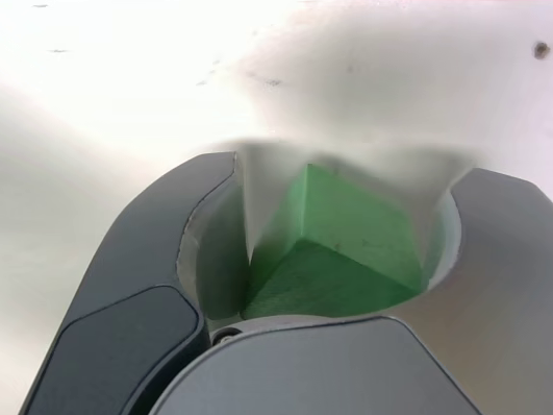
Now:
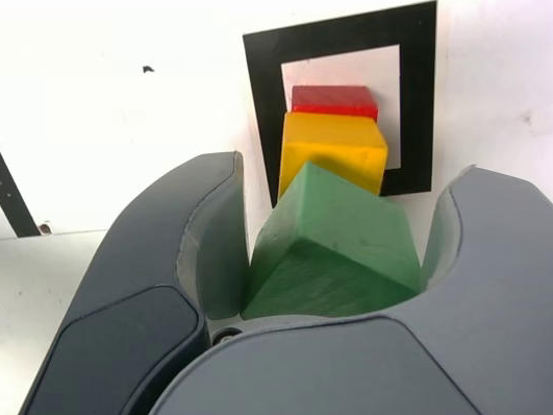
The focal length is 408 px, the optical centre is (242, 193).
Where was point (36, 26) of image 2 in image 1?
out of view
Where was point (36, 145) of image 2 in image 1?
out of view
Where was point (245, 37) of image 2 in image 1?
out of view
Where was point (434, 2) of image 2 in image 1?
out of view
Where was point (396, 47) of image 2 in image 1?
out of view
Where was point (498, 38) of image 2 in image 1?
out of view
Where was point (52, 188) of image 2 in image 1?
out of view
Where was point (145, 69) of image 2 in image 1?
out of view
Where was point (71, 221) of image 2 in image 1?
out of view
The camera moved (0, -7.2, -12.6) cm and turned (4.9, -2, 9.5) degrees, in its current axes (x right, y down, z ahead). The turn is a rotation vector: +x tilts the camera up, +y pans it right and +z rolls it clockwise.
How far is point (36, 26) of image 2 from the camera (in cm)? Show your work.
In image 1: out of view, so can't triangulate
Depth by eye ≈ 22.4 cm
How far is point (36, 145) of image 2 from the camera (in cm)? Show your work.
In image 1: out of view, so can't triangulate
Depth by eye ≈ 25.9 cm
